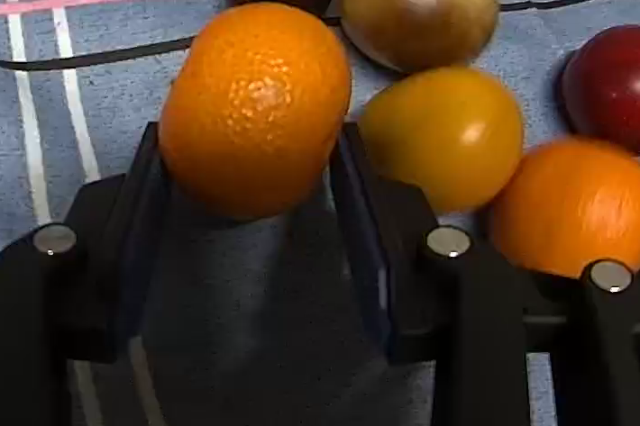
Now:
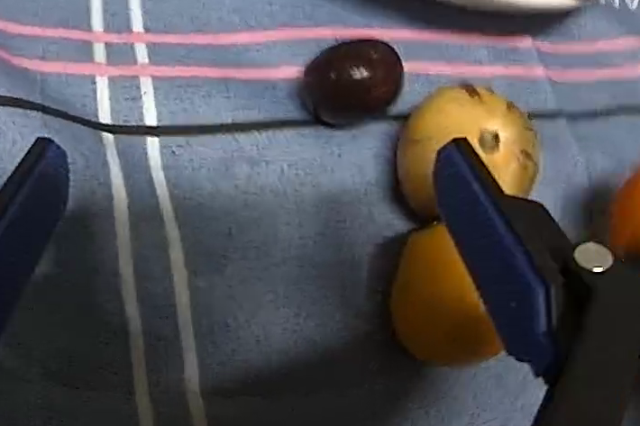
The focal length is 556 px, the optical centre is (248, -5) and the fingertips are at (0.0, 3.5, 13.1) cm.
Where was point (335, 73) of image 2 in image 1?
out of view
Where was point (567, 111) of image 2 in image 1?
[537, 0]
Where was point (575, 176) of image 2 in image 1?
[553, 63]
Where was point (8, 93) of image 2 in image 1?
out of view
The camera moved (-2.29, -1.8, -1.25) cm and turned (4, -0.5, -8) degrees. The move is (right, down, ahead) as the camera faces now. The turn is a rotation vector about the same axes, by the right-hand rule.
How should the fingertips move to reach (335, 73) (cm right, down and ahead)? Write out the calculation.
Match in image 1: out of view, so can't triangulate
Depth ≈ 15.8 cm
Right of the camera = (x - centre x) × depth / focal length = (335 - 248) × 15.8 / 556 = 2.5 cm
Down from the camera = (y - centre y) × depth / focal length = (73 - (-5)) × 15.8 / 556 = 2.2 cm
From the fingertips = (right, down, depth) - fingertips = (2.5, 2.2, 15.8) - (0.0, 3.5, 13.1) = (2.5, -1.3, 2.7) cm
Between the fingers? no
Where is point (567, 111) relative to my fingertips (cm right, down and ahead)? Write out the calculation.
Match in image 1: (537, 0)
Lens distortion: too large to triangulate
Depth ≈ 19.3 cm
Right of the camera ≈ 12.8 cm
Down from the camera ≈ 4.7 cm
From the fingertips = (right, down, depth) - fingertips = (12.8, 4.7, 19.3) - (0.0, 3.5, 13.1) = (12.8, 1.2, 6.2) cm
Between the fingers? no
